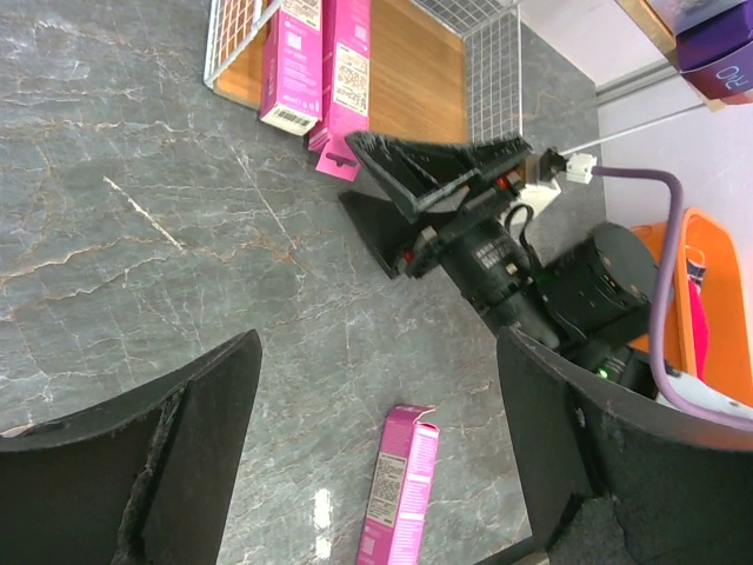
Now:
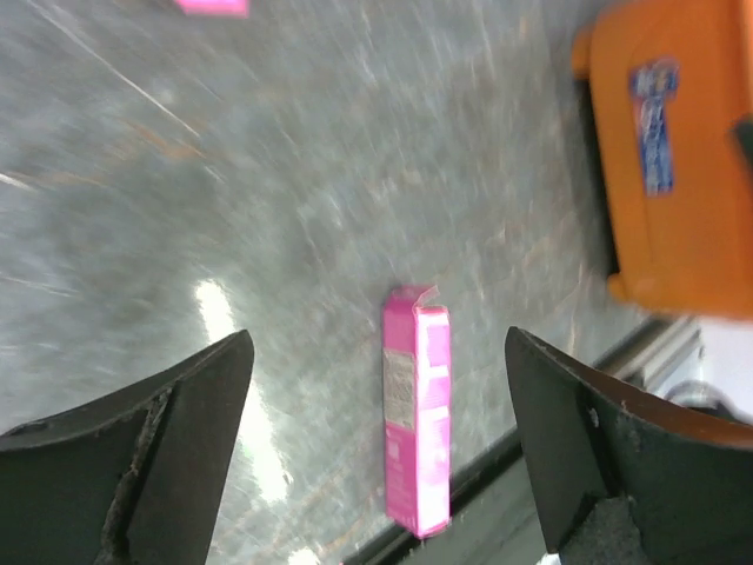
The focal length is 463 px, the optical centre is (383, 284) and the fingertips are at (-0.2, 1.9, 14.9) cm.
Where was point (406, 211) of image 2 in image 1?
[419, 346]
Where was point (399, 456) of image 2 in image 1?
[373, 551]
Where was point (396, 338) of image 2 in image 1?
[393, 445]
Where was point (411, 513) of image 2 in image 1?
out of view
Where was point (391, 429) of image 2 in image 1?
[370, 525]
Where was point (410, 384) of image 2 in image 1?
[398, 483]
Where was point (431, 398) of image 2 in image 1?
[412, 500]
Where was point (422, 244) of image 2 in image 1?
[426, 376]
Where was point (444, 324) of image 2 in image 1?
[434, 438]
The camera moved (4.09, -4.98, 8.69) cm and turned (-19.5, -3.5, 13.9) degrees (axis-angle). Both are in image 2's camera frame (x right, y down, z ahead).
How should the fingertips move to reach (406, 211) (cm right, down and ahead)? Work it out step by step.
Same point in image 1: (419, 346)
Lens distortion: small
Corrected for the turn = (419, 346) rotated by (19.5, 3.5, -13.9) degrees = (443, 174)
Shift in x = 443 - 406 = 37 px
Pixels from centre = 443 - 383 = 60 px
Depth = (focal length * move right - pixels from centre * move ahead) / shift = (463 * 4.09 - 60 * 8.69) / 37 = (1893.67 - 521.4) / 37 = 1372.27 / 37 = 37.1 cm
Right of the camera = (x - centre x) * depth / focal length = (406 - 383) * 37.1 / 463 = 1.8 cm
Down from the camera = (y - centre y) * depth / focal length = (211 - 284) * 37.1 / 463 = -5.8 cm
From the fingertips = (right, down, depth) - fingertips = (1.8, -5.8, 37.1) - (-0.2, 1.9, 14.9) = (2.0, -7.7, 22.2) cm
Between the fingers? no
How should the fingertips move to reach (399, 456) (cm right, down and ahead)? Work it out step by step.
Same point in image 1: (373, 551)
Lens distortion: small
Corrected for the turn = (373, 551) rotated by (19.5, 3.5, -13.9) degrees = (440, 364)
Shift in y = 364 - 456 = -92 px
Pixels from centre = 364 - 284 = 80 px
Depth = (focal length * move down - pixels from centre * move ahead) / shift = (463 * (-4.98) - 80 * 8.69) / (-92) = (-2305.74 - 695.2) / (-92) = -3000.94 / (-92) = 32.6 cm
Right of the camera = (x - centre x) * depth / focal length = (399 - 383) * 32.6 / 463 = 1.1 cm
Down from the camera = (y - centre y) * depth / focal length = (456 - 284) * 32.6 / 463 = 12.1 cm
From the fingertips = (right, down, depth) - fingertips = (1.1, 12.1, 32.6) - (-0.2, 1.9, 14.9) = (1.3, 10.2, 17.7) cm
Between the fingers? no
